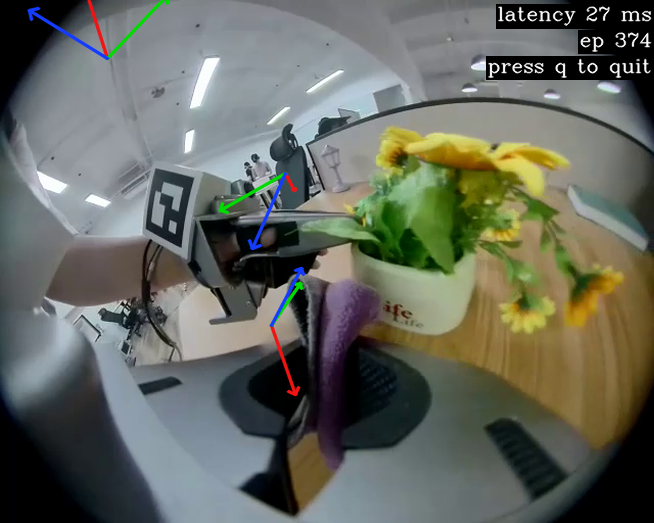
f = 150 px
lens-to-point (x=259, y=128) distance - 452 cm
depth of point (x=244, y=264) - 14 cm
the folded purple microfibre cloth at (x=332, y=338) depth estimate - 8 cm
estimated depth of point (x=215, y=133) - 349 cm
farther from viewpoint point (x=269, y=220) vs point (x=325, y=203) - point (x=325, y=203)
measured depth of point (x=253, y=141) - 459 cm
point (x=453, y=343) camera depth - 10 cm
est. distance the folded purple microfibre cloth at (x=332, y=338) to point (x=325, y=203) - 52 cm
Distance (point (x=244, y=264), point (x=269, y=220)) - 6 cm
